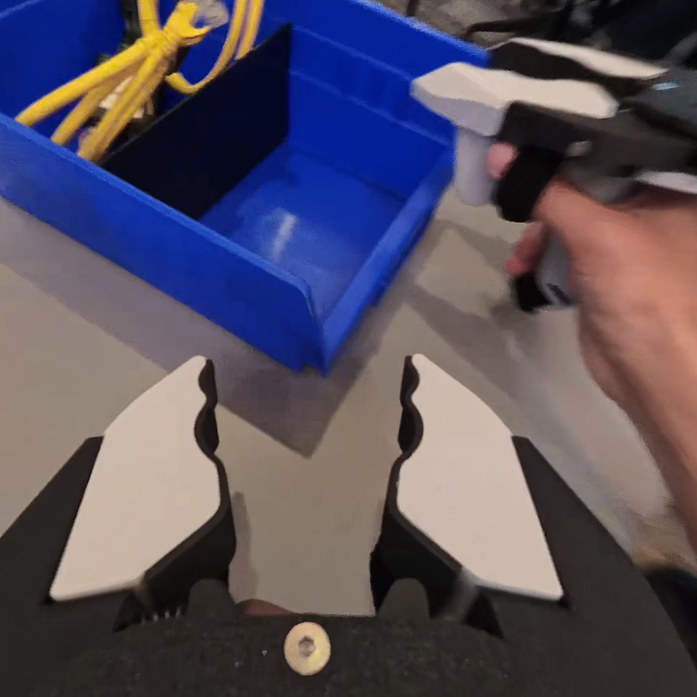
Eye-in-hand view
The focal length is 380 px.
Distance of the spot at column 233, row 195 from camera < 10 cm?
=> no
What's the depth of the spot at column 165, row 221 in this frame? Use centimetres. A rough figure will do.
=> ~16 cm
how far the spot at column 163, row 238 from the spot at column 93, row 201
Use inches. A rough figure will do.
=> ~2 in
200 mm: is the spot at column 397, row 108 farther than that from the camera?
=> yes
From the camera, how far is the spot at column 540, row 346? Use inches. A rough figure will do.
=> ~11 in
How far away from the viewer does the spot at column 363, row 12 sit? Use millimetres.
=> ~264 mm
